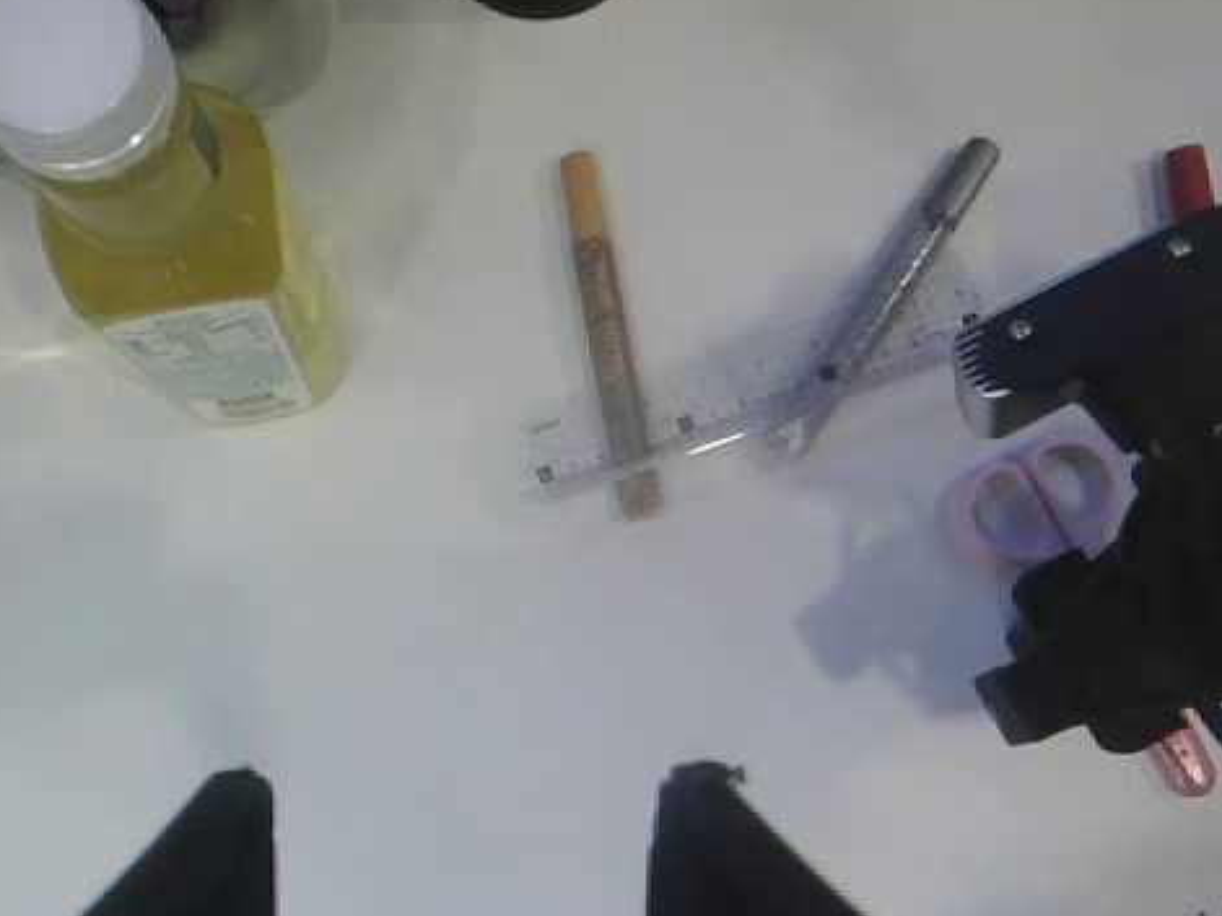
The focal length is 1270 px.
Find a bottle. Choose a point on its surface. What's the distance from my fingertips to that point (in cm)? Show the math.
Where the fingertips would meet: at (461, 858), depth ≈ 12.0 cm
Bottle: at (180, 250), depth ≈ 30.3 cm
Forward = object depth − fingertip depth = 30.3 − 12.0 = 18.3 cm
Right of the fingertips ≈ -6.3 cm
Down from the fingertips ≈ -9.6 cm
Total distance = √(forward² + right² + down²) = √(18.3² + (-6.3)² + (-9.6)²) = 21.6 cm
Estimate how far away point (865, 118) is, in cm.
44.7
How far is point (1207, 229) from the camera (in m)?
0.289
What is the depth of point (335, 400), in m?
0.444
